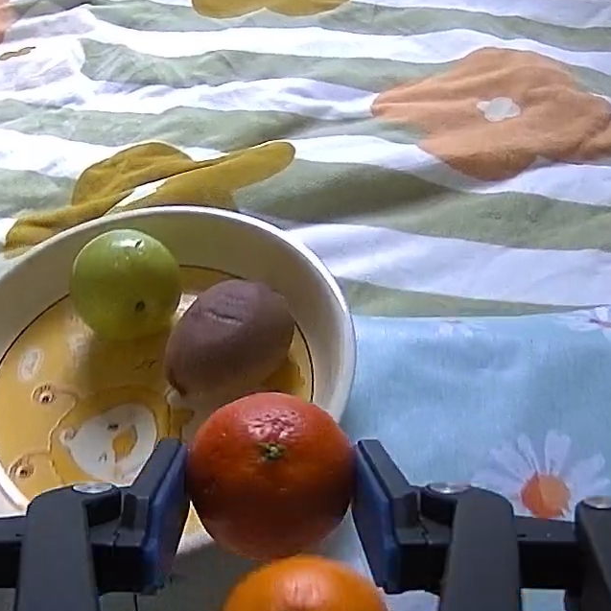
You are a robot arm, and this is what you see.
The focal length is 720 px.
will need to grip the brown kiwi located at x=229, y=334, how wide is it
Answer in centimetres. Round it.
The brown kiwi located at x=229, y=334 has a width of 6 cm.
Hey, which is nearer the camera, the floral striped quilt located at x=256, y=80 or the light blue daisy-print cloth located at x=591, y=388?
Depth-wise, of the floral striped quilt located at x=256, y=80 and the light blue daisy-print cloth located at x=591, y=388, the nearer is the light blue daisy-print cloth.
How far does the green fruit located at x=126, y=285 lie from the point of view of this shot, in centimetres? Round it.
From the viewpoint of this photo, the green fruit located at x=126, y=285 is 33 cm away.
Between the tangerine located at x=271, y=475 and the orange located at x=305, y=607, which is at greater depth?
Looking at the tangerine located at x=271, y=475 and the orange located at x=305, y=607, the one further back is the orange.
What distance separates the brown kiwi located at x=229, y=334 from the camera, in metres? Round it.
From the viewpoint of this photo, the brown kiwi located at x=229, y=334 is 0.31 m away.
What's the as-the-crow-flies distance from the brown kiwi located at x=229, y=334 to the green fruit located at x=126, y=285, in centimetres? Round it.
The distance separating the brown kiwi located at x=229, y=334 and the green fruit located at x=126, y=285 is roughly 6 cm.
